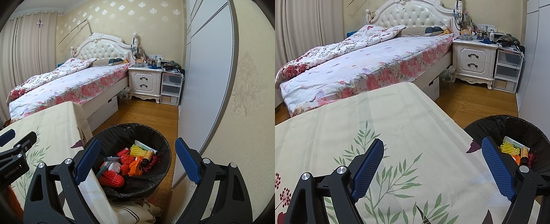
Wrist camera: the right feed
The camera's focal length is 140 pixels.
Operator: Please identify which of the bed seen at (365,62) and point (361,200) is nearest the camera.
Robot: Point (361,200)
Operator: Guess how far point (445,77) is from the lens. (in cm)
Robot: 153.3 centimeters
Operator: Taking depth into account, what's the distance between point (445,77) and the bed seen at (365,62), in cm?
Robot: 100.0 centimeters
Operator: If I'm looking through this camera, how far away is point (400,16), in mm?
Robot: 1930 millimeters
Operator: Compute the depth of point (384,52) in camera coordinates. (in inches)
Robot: 37.4 inches
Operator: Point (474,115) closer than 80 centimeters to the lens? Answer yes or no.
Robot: No
